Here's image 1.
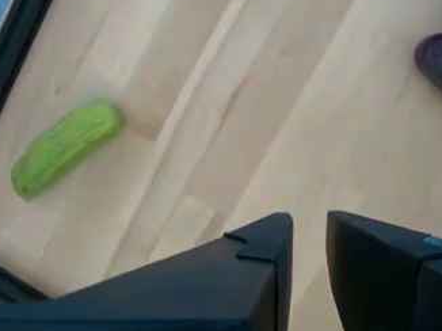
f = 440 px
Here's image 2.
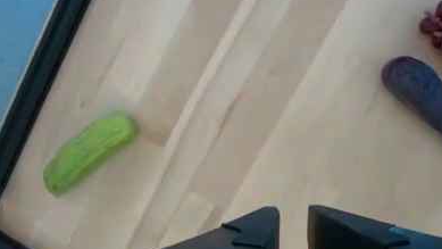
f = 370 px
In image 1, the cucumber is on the left.
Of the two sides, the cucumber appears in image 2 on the left.
